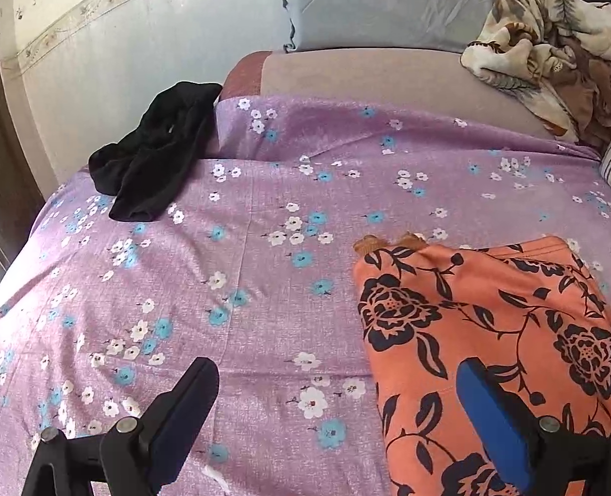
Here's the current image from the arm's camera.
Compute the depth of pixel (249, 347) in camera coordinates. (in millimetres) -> 262 mm.
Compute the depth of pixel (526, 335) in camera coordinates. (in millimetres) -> 171 mm.
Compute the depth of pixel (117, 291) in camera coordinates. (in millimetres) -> 337 mm.
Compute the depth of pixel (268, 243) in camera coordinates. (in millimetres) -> 372 mm.
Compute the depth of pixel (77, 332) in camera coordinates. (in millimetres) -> 287 mm.
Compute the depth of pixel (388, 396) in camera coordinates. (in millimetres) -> 173 mm.
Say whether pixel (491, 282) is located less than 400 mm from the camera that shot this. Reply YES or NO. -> YES.
